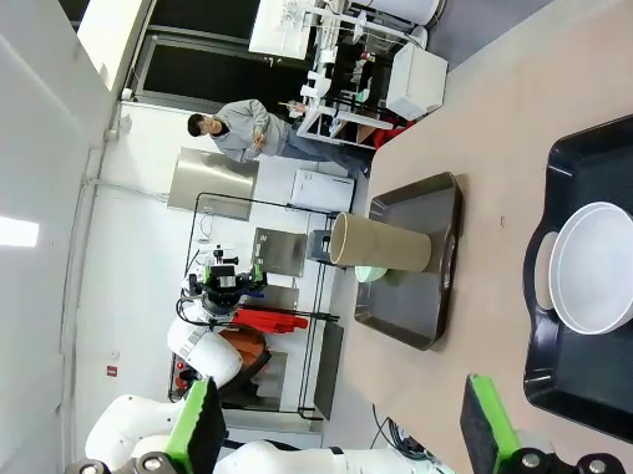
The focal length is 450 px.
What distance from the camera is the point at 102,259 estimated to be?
349.6 cm

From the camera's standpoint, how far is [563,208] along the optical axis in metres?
0.44

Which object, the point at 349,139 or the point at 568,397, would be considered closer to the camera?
the point at 568,397

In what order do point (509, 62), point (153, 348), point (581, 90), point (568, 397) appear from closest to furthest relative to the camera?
point (568, 397) < point (581, 90) < point (509, 62) < point (153, 348)

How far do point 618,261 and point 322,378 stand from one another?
12.470ft

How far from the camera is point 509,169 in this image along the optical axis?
57.1 centimetres

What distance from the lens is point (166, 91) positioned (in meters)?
3.77

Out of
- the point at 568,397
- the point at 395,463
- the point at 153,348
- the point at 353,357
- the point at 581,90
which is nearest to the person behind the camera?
the point at 568,397

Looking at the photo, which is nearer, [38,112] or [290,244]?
[38,112]

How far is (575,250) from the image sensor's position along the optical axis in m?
0.36

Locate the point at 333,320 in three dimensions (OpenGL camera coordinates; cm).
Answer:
(14.2, -71.3, -381.6)

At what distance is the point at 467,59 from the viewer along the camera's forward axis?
98.43 inches

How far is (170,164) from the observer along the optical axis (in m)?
3.62

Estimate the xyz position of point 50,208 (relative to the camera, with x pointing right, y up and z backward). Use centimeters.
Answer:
(-176.3, 21.1, -264.4)

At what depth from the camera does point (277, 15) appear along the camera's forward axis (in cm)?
298.8

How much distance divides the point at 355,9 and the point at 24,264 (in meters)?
2.96

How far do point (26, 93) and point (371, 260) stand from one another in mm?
2237

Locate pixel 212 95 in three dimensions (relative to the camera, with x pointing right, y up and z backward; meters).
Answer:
(-0.935, 1.278, -3.859)

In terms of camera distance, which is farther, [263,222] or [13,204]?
[263,222]

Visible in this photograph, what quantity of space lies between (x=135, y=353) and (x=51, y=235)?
1.34 metres

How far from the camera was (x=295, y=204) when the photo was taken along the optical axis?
3.76m

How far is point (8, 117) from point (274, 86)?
99.37 inches

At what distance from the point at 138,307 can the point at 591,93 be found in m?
3.70
